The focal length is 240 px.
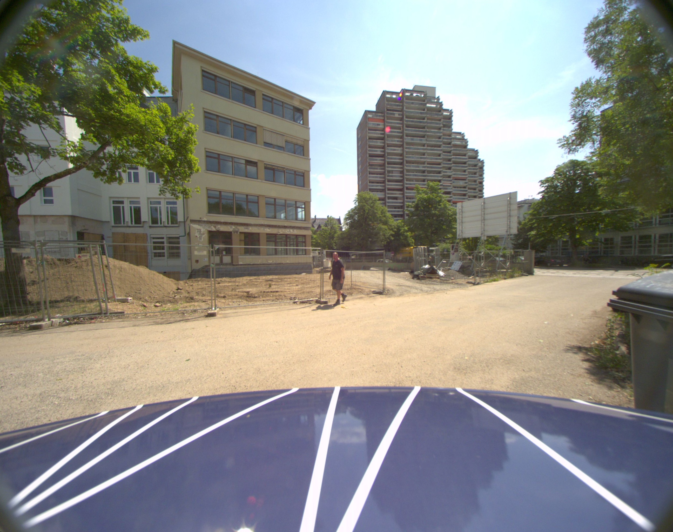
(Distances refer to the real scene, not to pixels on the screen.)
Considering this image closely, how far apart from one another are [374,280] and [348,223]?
2247 cm

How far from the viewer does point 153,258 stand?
89.8ft

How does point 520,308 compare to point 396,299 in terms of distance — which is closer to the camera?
point 520,308

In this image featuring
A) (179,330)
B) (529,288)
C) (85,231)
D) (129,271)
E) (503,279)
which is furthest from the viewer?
(85,231)

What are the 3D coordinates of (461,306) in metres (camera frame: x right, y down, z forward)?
(4.27, 1.31, 8.16)

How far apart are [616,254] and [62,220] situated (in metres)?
68.7

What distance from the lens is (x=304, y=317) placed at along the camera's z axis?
7.07 m

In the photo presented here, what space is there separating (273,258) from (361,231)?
1864 cm

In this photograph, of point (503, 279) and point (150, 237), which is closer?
point (503, 279)

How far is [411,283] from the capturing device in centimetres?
1580

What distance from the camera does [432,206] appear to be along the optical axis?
30.1 metres

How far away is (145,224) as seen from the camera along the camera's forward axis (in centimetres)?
2688

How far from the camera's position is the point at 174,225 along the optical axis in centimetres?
2734

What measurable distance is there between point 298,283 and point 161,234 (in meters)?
20.6

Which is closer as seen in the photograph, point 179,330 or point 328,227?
point 179,330

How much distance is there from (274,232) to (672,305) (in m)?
27.8

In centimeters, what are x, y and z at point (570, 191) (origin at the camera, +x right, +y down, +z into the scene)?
(2940, -980, 2990)

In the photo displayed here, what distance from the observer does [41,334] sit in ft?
17.6

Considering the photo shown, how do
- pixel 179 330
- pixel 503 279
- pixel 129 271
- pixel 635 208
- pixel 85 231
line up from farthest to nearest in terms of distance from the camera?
pixel 85 231
pixel 503 279
pixel 129 271
pixel 635 208
pixel 179 330

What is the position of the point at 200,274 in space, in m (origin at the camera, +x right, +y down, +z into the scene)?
(-13.33, 0.59, 22.98)

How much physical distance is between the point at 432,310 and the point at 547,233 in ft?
142

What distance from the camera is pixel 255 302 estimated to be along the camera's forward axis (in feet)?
31.1

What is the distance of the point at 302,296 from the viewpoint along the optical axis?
11.0m
